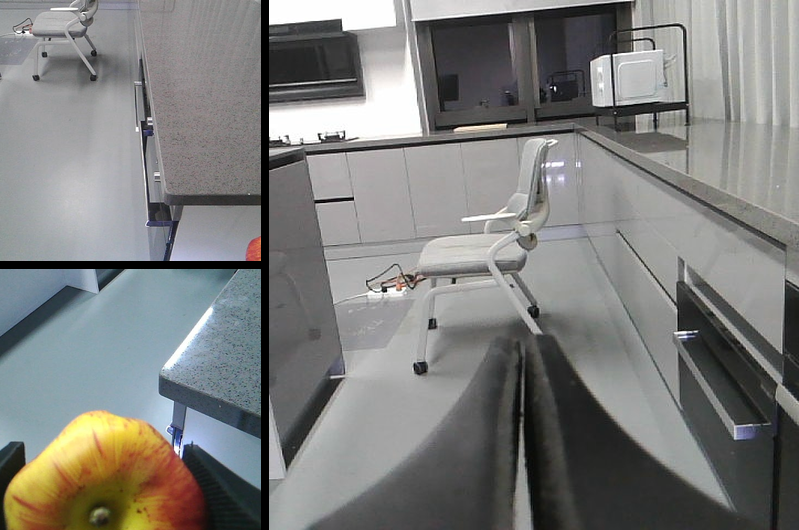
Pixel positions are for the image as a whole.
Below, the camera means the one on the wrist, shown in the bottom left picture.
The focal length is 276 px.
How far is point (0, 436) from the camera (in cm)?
135.9
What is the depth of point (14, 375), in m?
1.62
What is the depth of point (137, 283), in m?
2.07
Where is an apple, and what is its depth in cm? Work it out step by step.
Pixel: (106, 478)
Endpoints: (17, 473), (190, 473)
Size in pixels = 190 - 17 = 173 px
Actual size ≈ 5.7 cm
Distance from the camera = focal length * actual size / size in pixels = 276 * 5.7 / 173 = 9.1 cm
